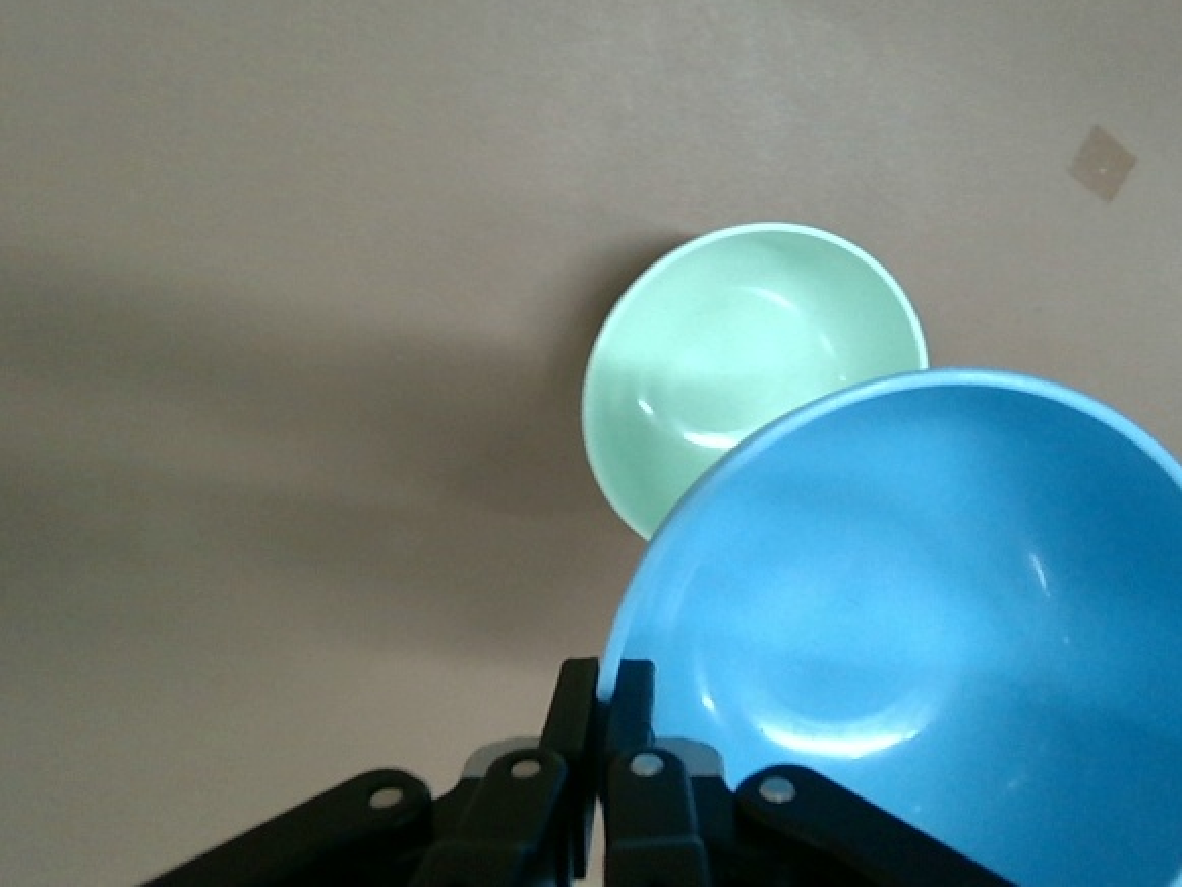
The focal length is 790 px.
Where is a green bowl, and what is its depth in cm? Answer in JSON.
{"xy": [757, 318], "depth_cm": 32.2}
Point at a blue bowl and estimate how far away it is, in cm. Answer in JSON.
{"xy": [951, 593], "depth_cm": 18.2}
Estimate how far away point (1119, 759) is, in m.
0.162
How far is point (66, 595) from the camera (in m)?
0.316
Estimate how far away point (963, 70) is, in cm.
33.0
